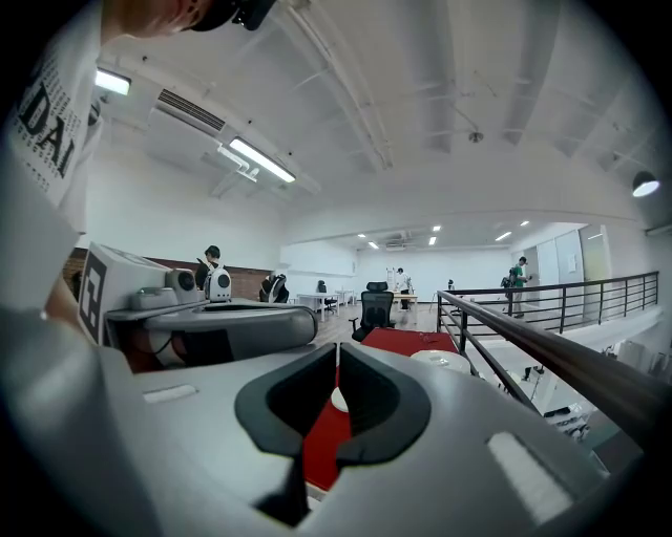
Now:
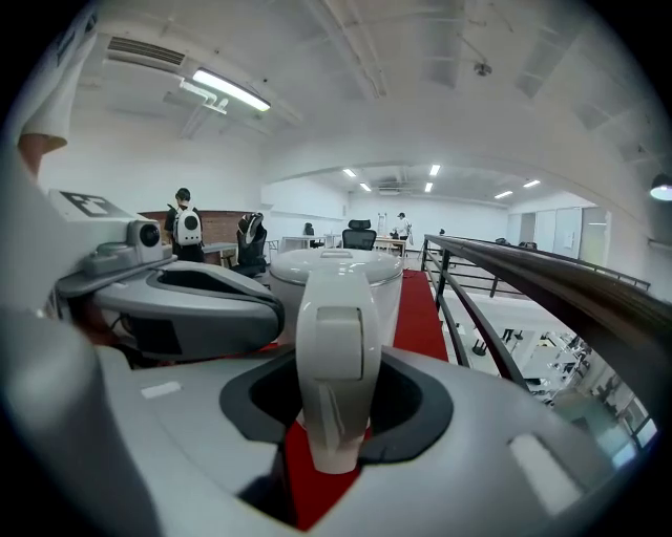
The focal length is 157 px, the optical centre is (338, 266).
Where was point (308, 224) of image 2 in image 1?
[320, 282]
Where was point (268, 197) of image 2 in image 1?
[286, 257]
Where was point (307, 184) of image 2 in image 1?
[320, 244]
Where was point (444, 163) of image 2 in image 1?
[444, 223]
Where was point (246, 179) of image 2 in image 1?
[267, 240]
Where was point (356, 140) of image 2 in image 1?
[368, 208]
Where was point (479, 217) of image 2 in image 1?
[483, 262]
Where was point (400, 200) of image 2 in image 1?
[406, 255]
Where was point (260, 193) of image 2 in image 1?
[280, 253]
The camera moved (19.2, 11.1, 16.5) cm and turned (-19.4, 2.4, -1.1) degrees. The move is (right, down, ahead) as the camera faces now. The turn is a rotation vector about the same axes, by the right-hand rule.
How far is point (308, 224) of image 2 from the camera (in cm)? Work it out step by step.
In image 1: (320, 282)
Lens distortion: small
With the camera's turn undone = (320, 282) rotated by (19.4, -2.4, 1.1) degrees = (313, 228)
Disparity in x = 313 − 308 = 5 px, too small to triangulate
Depth by eye ≈ 517.7 cm
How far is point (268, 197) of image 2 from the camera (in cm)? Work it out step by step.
In image 1: (286, 257)
Lens distortion: too large to triangulate
Depth by eye ≈ 350.3 cm
